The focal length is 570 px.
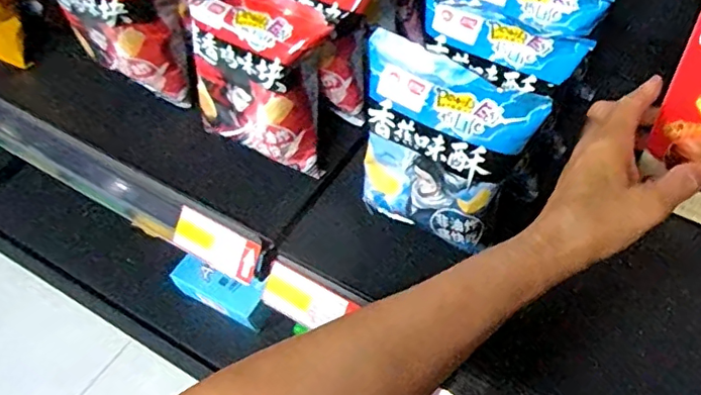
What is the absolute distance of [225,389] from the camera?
31.4 centimetres

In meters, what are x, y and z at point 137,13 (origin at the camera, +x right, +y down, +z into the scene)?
(-0.196, -0.173, 0.565)

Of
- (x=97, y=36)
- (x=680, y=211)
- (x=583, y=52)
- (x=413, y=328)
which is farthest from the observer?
(x=97, y=36)

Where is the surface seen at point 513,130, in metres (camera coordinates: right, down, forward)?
(0.112, -0.046, 0.373)

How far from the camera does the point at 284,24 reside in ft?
1.511

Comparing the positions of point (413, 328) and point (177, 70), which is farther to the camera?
point (177, 70)

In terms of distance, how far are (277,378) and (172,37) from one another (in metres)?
0.406

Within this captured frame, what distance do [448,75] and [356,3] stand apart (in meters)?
0.137

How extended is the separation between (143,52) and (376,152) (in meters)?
0.274

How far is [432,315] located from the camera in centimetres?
32.2

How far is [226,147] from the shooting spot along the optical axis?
3.171ft

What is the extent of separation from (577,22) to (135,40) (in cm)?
40.7

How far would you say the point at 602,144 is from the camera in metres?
0.364

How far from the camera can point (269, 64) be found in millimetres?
459

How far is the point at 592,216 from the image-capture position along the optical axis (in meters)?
0.333

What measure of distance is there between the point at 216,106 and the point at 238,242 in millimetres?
125

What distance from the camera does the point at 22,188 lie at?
3.355 feet

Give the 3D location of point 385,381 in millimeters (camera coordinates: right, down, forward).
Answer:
(21, 102, 318)

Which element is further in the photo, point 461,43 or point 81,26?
point 81,26

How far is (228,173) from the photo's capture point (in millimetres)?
1002

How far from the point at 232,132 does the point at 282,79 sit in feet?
0.309

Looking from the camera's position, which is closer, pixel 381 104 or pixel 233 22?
pixel 381 104

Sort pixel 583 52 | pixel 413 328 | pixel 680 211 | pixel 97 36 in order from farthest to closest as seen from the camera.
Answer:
pixel 97 36 > pixel 680 211 > pixel 583 52 > pixel 413 328
